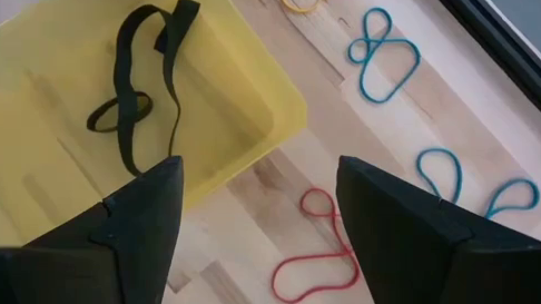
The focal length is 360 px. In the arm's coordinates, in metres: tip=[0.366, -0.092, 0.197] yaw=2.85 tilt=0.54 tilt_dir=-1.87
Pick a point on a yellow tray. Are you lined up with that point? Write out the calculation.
Yellow tray: at (6, 165)
Going straight down, the gripper lands at: (245, 180)
Gap right in the image ≈ -0.203 m
Gap up in the image ≈ 0.011 m
Image right, in the arm's axes = (cos(yaw), sin(yaw)) = (cos(2.85), sin(2.85)) = (-0.958, 0.287)
Image up, in the arm's axes = (-sin(yaw), cos(yaw)) = (-0.287, -0.958)
Move = gap right × image right + gap up × image up = -0.203 × (-0.958, 0.287) + 0.011 × (-0.287, -0.958) = (0.191, -0.069) m
Target = tip + move = (0.366, -0.092) + (0.191, -0.069) = (0.557, -0.161) m
Distance to move = √(0.191² + (-0.069)²) = 0.203 m
Lined up (within 0.02 m)? 0.203 ≥ 0.02, so no
